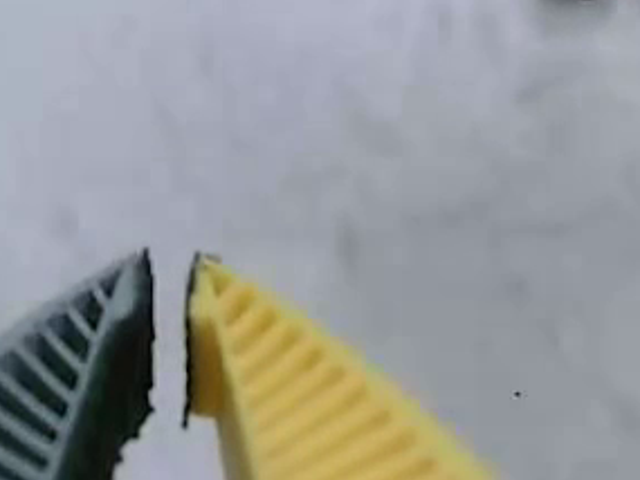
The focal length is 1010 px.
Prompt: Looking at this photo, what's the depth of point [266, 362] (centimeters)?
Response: 11.3 cm

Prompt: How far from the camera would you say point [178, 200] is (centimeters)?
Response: 25.4 cm

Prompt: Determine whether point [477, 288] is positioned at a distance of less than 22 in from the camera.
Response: yep

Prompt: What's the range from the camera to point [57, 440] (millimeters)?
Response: 97 mm

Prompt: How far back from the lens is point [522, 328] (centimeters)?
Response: 22.9 cm

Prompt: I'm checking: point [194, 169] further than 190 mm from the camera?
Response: yep

